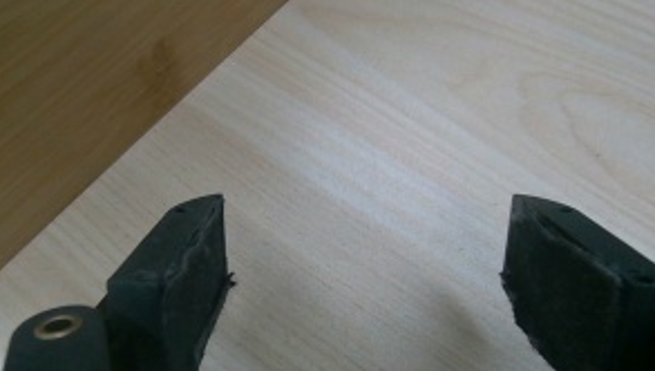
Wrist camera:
Input: Pick the farther one: the point at <475, 48> or the point at <36, 170>.
Output: the point at <475, 48>
Input: What is the depth value of the point at <204, 7>?
Output: 5.2 inches
Input: I want to know how far the point at <36, 170> is from the point at <204, 7>.
Output: 2.4 inches
